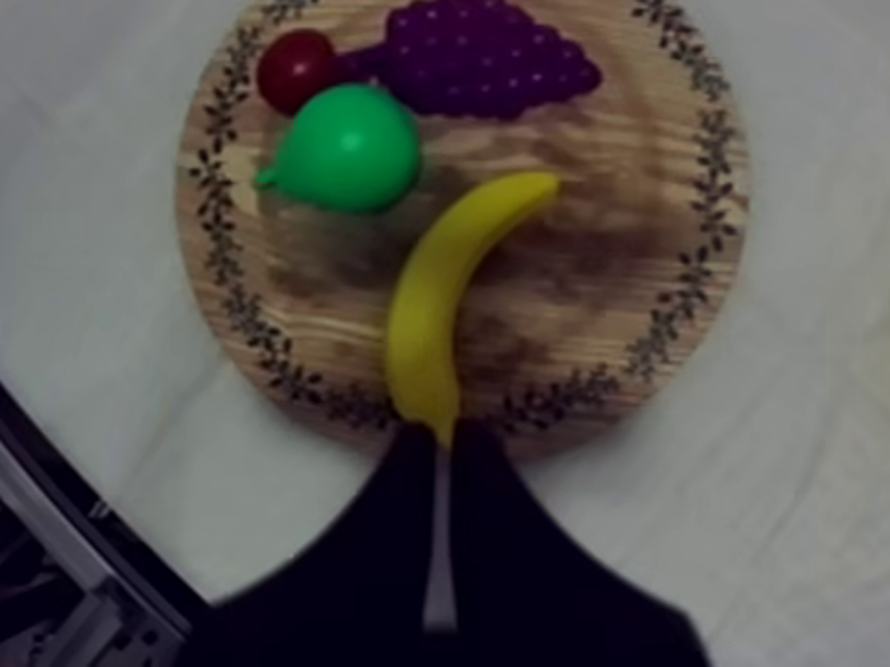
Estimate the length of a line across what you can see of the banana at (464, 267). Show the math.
Actual size ~ 12.1 cm
Endpoints: (402, 415), (502, 179)
Size in pixels = sqrt((502 - 402)**2 + (415 - 179)**2) = 256 px
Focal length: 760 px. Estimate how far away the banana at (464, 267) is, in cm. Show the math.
Depth = focal length * actual size / size in pixels = 760 * 12.1 / 256 = 35.9 cm
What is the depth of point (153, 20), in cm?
40.6
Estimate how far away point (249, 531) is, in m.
0.383
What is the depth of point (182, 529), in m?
0.384
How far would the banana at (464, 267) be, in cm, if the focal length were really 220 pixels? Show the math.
Depth = focal length * actual size / size in pixels = 220 * 12.1 / 256 = 10.4 cm
